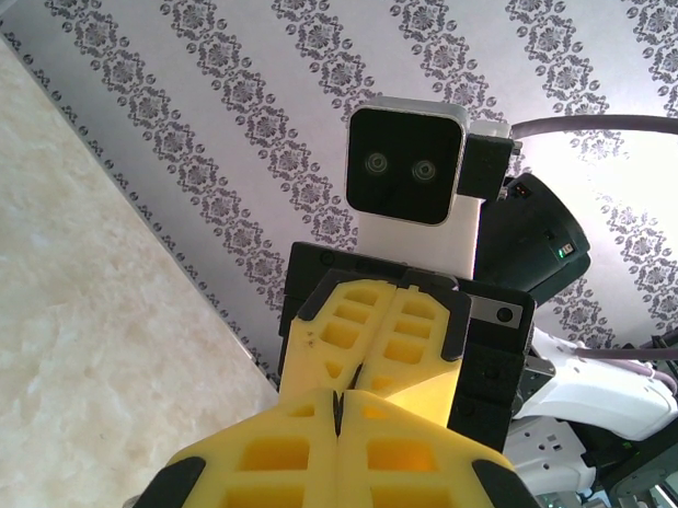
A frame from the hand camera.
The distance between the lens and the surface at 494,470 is 0.061 meters.
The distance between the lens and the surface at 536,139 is 0.641 meters.
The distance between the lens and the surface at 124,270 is 0.499 meters.
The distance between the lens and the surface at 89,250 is 0.463 meters.
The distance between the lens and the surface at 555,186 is 0.663 meters.
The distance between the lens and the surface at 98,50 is 0.616 meters.
